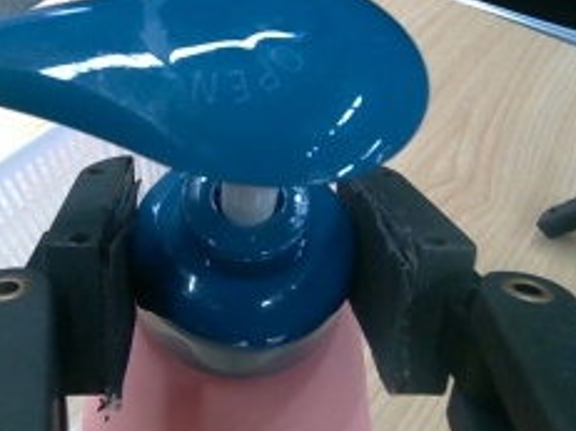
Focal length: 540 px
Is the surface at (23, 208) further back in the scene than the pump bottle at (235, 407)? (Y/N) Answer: Y
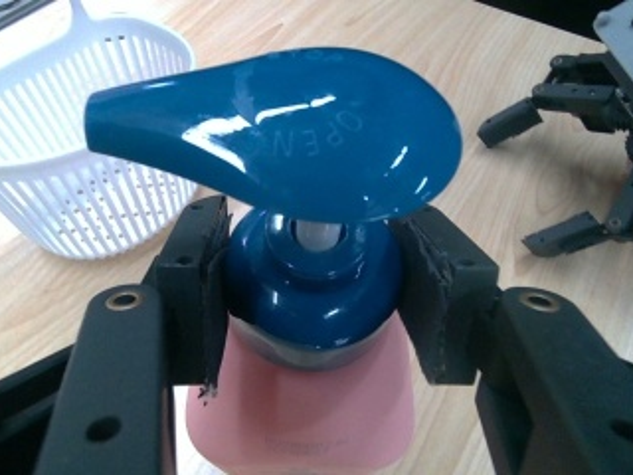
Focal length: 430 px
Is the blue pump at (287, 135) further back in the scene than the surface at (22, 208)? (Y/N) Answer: N
